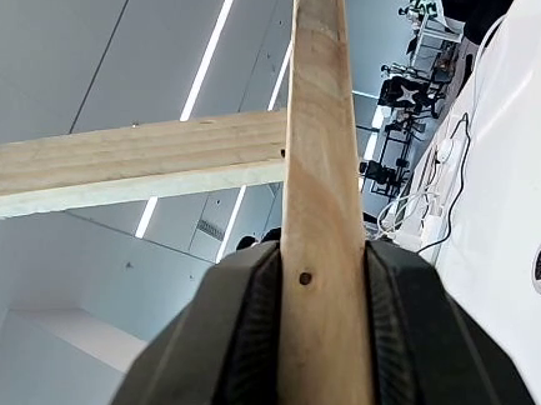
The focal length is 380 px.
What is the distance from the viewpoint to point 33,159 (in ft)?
0.512

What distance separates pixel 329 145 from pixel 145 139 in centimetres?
7.5

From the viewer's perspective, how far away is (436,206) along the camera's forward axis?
85.5cm

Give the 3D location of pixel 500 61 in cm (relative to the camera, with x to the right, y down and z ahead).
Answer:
(42.7, -26.2, 67.6)

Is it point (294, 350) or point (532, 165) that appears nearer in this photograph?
point (294, 350)

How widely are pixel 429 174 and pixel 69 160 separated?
1.085m

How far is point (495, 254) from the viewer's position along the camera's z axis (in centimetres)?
43.3

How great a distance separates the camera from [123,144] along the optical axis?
150 mm

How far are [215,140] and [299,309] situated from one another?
0.269 ft

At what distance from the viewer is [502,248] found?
16.40 inches

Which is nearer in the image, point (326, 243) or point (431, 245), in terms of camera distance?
point (326, 243)

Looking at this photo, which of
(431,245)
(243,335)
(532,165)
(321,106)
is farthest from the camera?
(431,245)

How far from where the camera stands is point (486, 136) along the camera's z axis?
622mm

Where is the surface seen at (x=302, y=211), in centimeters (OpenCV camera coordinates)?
(0.8, 0.2, 9.5)

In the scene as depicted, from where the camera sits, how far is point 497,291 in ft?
1.290

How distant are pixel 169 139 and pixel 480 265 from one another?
1.526ft

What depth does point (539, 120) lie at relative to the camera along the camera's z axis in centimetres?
42.3

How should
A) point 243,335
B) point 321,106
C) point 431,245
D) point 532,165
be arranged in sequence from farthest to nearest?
point 431,245 → point 532,165 → point 321,106 → point 243,335

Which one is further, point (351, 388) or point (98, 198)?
point (98, 198)

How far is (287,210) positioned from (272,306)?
0.026 m

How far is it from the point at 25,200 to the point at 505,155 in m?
0.547

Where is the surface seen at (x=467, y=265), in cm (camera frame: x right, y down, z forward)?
(28.8, 9.2, 51.9)

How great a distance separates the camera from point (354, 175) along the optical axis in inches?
3.99
